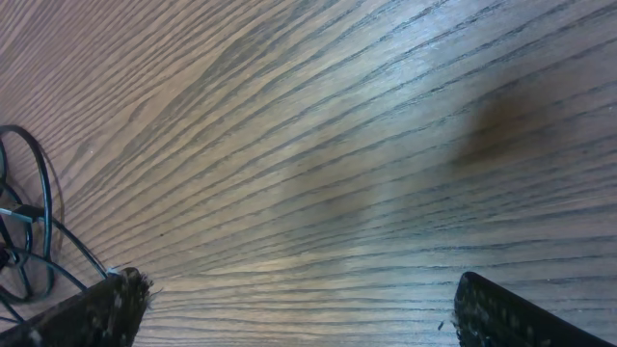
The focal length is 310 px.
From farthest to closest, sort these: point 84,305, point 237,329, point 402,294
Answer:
point 237,329 → point 402,294 → point 84,305

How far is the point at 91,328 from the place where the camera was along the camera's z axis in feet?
0.24

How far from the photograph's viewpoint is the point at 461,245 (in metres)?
0.14

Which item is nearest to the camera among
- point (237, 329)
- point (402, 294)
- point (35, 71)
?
point (402, 294)

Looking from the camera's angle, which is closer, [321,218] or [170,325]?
[321,218]

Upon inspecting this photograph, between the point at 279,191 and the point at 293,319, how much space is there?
0.273 ft

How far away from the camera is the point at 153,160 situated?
0.21 metres

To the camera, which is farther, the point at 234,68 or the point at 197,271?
the point at 197,271

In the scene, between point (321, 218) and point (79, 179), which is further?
point (79, 179)

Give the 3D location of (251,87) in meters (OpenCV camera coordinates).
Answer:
(-0.028, -0.044, 0.163)

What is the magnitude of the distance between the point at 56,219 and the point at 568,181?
0.37 m

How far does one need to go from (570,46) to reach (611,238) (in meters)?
0.07

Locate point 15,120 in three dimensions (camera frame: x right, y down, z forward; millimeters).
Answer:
(-250, -44, 268)

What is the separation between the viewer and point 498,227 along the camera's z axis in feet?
0.43

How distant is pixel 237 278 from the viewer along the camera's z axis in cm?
20.3

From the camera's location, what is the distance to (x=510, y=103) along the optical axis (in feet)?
0.39

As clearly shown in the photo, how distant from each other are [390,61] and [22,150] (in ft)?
1.06

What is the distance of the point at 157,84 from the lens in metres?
0.19

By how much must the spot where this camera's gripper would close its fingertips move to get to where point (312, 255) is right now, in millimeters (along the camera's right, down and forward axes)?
(4, 12, 79)

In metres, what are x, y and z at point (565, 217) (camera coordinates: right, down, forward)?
(0.101, 0.018, 0.120)

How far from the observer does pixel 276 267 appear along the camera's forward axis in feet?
0.62

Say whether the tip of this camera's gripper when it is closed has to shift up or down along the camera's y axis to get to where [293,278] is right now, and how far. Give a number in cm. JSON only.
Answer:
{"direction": "down", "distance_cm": 2.7}

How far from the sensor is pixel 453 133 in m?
0.13

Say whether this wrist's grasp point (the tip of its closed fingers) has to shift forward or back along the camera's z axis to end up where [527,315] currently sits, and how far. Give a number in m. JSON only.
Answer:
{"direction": "back", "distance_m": 0.028}

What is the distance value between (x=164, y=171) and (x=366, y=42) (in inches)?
5.92

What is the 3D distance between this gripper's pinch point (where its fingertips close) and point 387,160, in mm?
74

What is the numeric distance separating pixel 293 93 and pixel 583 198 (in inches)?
4.98
